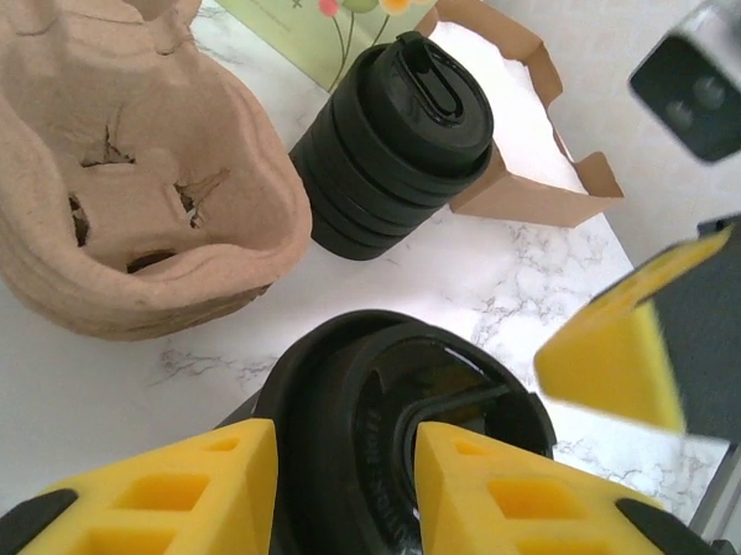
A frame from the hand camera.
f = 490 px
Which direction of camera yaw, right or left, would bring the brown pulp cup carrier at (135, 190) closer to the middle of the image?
left
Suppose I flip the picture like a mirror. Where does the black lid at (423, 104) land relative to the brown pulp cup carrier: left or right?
left
